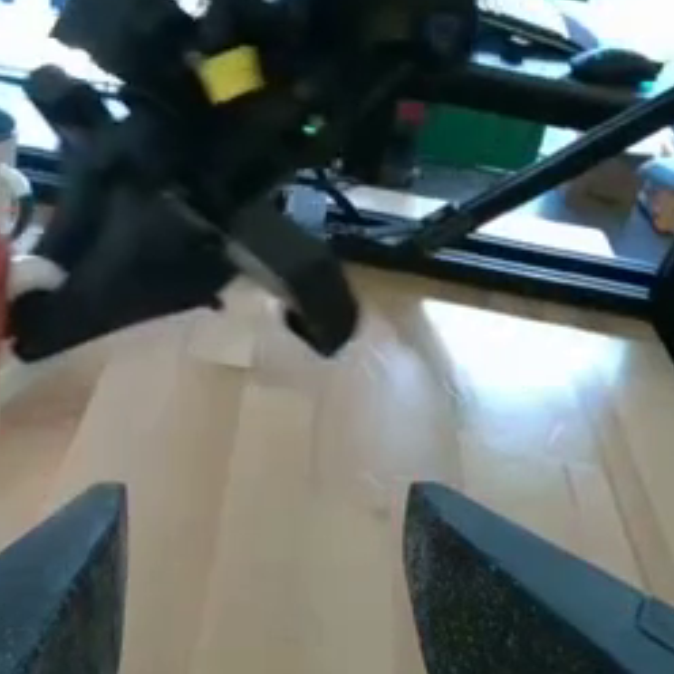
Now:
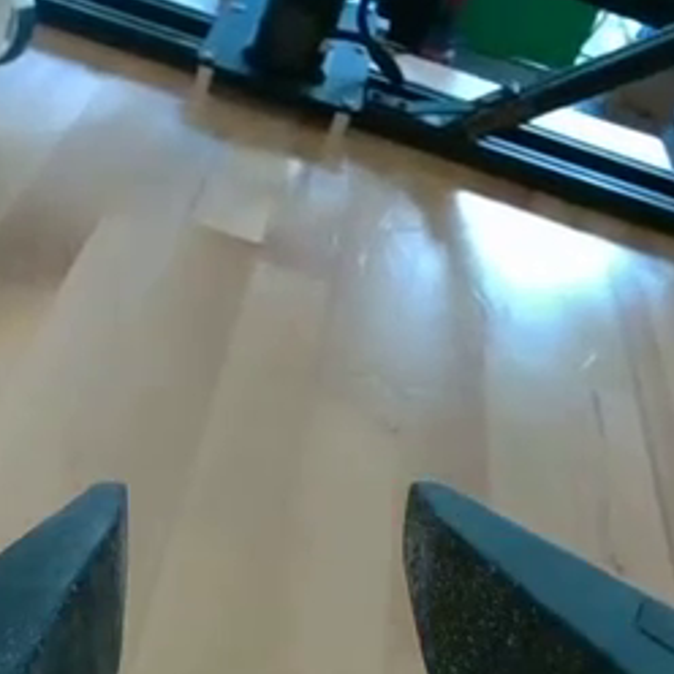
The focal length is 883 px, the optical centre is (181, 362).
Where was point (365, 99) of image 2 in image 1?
[327, 230]
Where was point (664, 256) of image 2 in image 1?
[615, 334]
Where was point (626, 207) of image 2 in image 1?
[575, 295]
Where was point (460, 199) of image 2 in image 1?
[425, 306]
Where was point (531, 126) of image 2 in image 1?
[477, 234]
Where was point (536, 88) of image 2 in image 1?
[474, 202]
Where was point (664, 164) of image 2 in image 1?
[604, 252]
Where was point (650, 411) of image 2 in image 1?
[616, 472]
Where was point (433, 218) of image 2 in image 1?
[401, 326]
